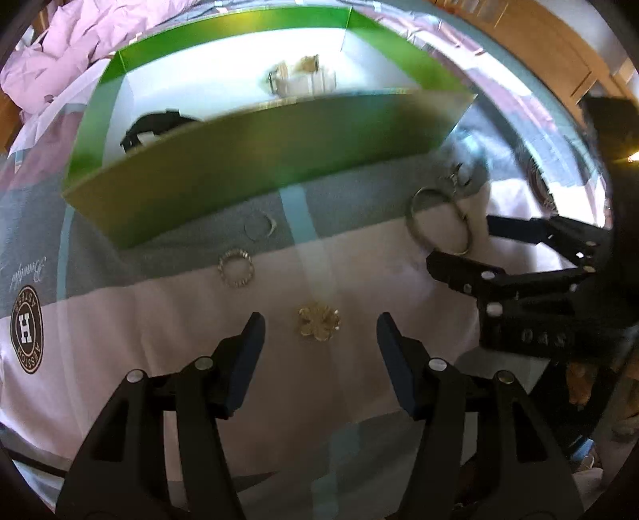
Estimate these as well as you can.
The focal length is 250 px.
Question: Estimate the distance between the camera and point (363, 250). Give it in cm. Tell me briefly.
Answer: Its depth is about 15.4 centimetres.

Question: Say how far point (447, 156) is from point (363, 250). Give it in cm. Tell me briefly.
Answer: That's roughly 13.7 centimetres.

Question: Pick the farther one: point (188, 352) or point (469, 69). Tell me briefly.
Answer: That's point (469, 69).

Question: What's the camera depth reading for point (447, 156), in cm? Tell me briefly.
Answer: Somewhere near 19.6 centimetres.

Question: Checking: how far is point (381, 117) from point (243, 214), in cm? Tell me briefly.
Answer: It's about 10.5 centimetres.

